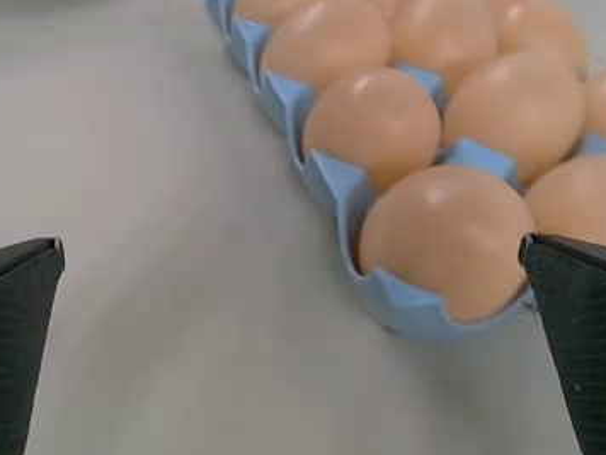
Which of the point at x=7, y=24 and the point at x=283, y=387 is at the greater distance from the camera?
the point at x=7, y=24
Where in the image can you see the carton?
x=402, y=304
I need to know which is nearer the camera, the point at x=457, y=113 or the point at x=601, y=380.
the point at x=601, y=380
